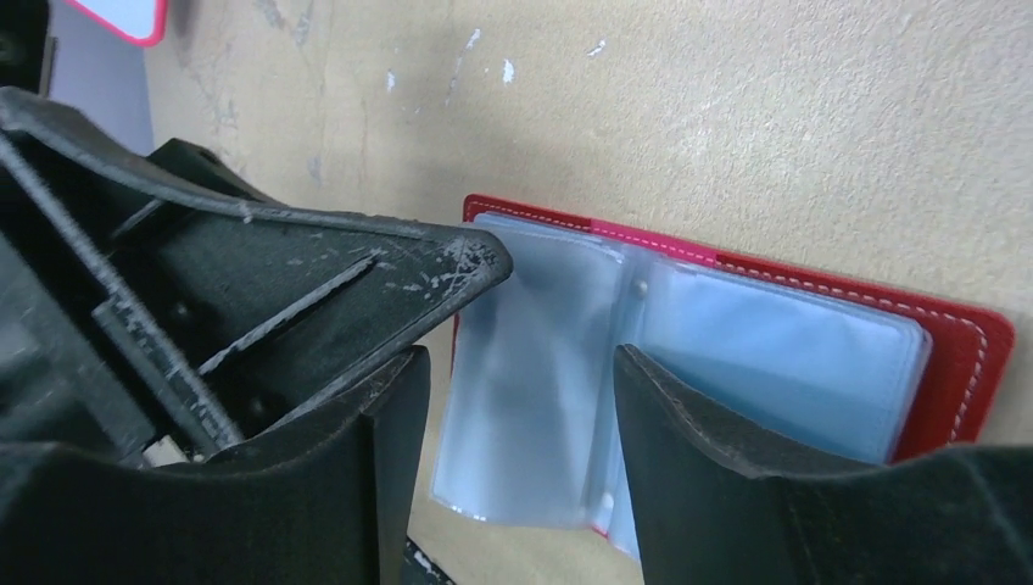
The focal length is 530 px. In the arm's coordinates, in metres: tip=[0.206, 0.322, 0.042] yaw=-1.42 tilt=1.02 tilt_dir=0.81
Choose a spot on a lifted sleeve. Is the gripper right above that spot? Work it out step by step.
Lifted sleeve: at (536, 354)
Where the gripper would land: (556, 346)
Gap right in the image ≈ -0.007 m
Gap up in the image ≈ -0.003 m
Image right, in the arm's axes = (cos(yaw), sin(yaw)) = (cos(-1.42), sin(-1.42)) = (0.150, -0.989)
Image up, in the arm's axes = (-sin(yaw), cos(yaw)) = (0.989, 0.150)
Move = gap right × image right + gap up × image up = -0.007 × (0.150, -0.989) + (-0.003) × (0.989, 0.150) = (-0.004, 0.006) m
Target = tip + move = (0.206, 0.322) + (-0.004, 0.006) = (0.202, 0.328) m
Length of the move = √((-0.004)² + 0.006²) = 0.007 m
Lined up (within 0.02 m)? 0.007 < 0.02, so yes
